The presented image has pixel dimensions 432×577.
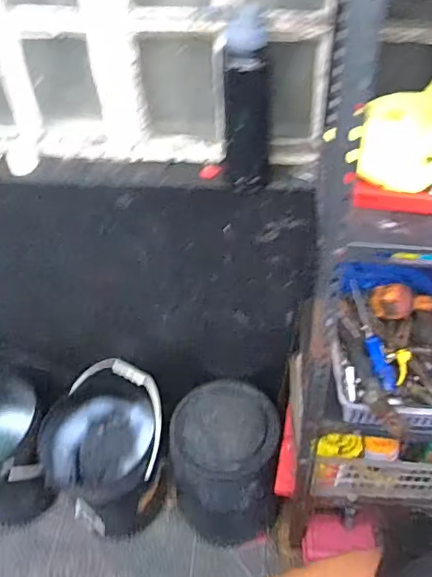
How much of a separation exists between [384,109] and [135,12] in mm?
412

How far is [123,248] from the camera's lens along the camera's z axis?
108.5 centimetres

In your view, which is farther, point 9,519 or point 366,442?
point 9,519

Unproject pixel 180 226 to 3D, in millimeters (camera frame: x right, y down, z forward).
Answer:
(-70, -121, 1005)

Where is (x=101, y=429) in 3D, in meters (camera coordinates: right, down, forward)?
(-0.313, 0.385, 1.452)

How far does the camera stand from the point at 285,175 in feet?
2.955

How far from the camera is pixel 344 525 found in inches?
49.61

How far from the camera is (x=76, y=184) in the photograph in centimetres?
94.9

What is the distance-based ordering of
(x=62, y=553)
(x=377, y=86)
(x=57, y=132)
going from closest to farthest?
(x=377, y=86)
(x=57, y=132)
(x=62, y=553)

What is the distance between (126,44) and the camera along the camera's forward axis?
0.821 m

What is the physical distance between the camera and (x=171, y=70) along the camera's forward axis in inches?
33.91

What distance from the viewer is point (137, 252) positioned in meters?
1.089

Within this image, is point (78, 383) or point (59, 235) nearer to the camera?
point (59, 235)

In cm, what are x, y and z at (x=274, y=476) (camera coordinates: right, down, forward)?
(13.8, 43.7, 122.5)

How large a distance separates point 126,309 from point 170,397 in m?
0.253

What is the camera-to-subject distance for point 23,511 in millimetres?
1491

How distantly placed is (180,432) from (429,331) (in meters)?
0.647

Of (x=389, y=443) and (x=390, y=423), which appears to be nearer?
(x=390, y=423)

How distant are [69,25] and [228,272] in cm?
53.3

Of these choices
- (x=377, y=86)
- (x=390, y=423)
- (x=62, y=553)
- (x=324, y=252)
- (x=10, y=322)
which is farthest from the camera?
(x=62, y=553)

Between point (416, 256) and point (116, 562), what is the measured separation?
1.258m

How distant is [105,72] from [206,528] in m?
1.172

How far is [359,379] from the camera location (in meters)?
0.882
